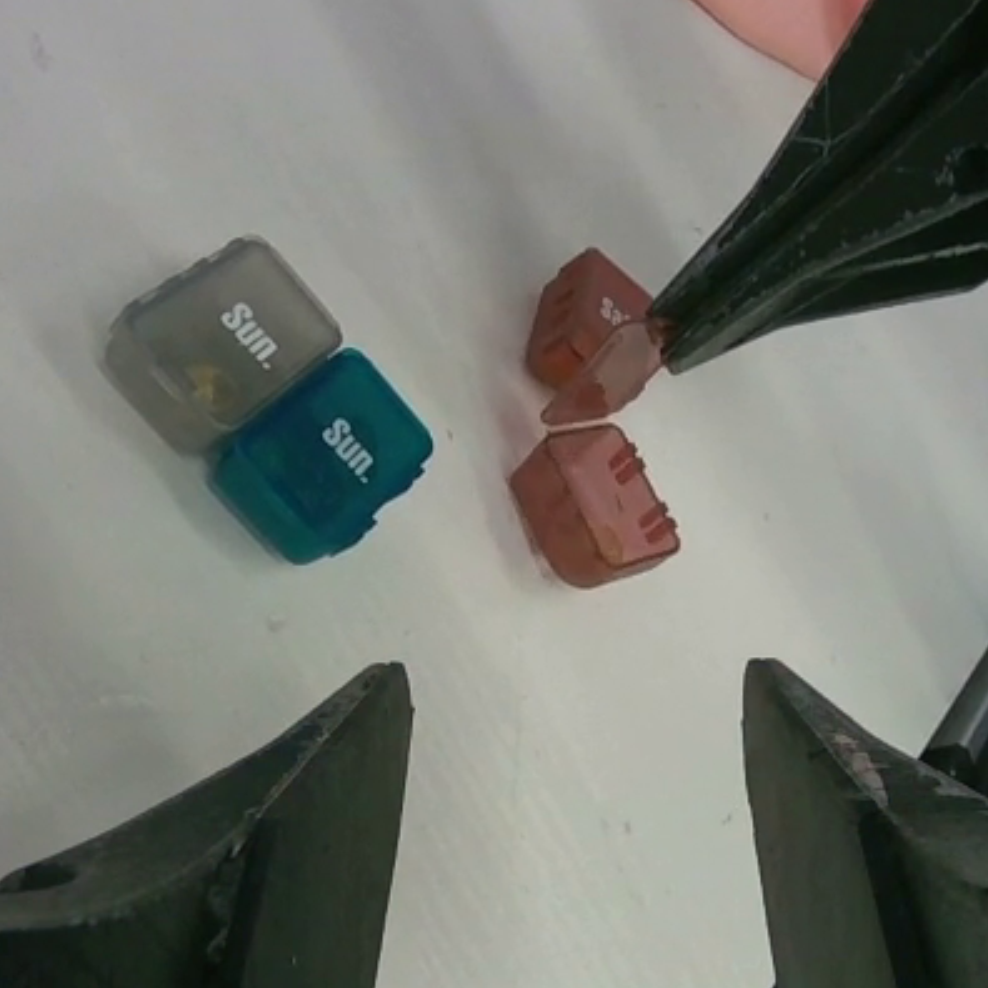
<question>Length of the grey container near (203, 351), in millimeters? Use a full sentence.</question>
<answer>From one end to the other, the grey container near (203, 351) is roughly 40 mm.</answer>
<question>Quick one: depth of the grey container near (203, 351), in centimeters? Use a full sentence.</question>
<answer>The range from the camera to the grey container near (203, 351) is 17.7 cm.</answer>
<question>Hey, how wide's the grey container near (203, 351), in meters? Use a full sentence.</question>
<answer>The grey container near (203, 351) measures 0.028 m across.</answer>
